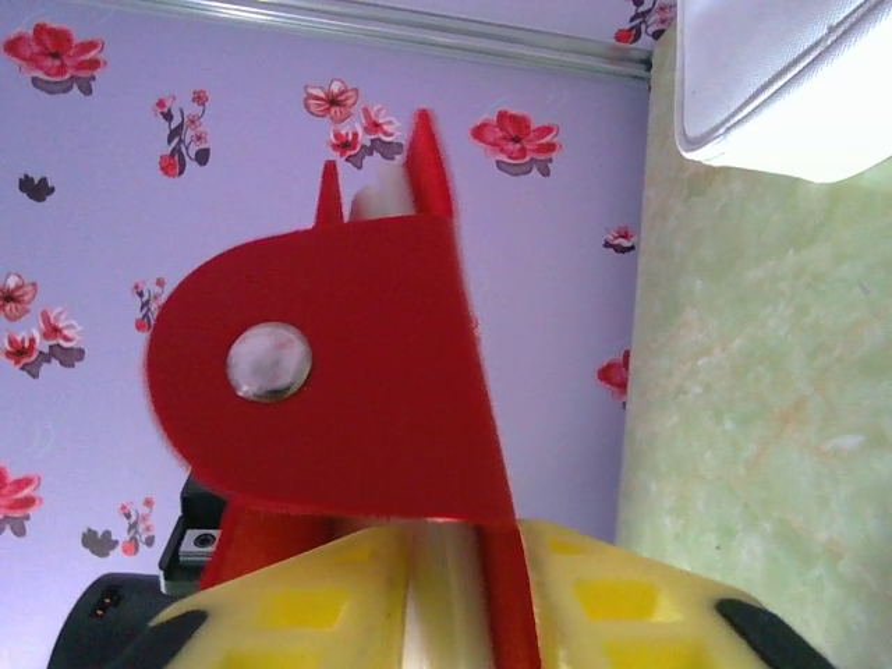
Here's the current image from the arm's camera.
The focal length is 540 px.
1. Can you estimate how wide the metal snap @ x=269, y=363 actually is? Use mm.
10
